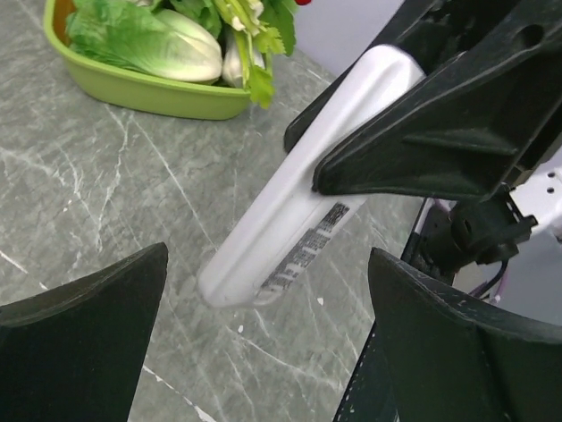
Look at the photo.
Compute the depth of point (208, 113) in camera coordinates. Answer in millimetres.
about 482 millimetres
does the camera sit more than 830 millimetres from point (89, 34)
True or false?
false
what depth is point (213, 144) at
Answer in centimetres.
about 49.0 centimetres
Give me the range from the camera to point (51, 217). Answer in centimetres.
about 36.1 centimetres
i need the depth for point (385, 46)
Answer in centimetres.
about 12.4 centimetres
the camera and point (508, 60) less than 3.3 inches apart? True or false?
false
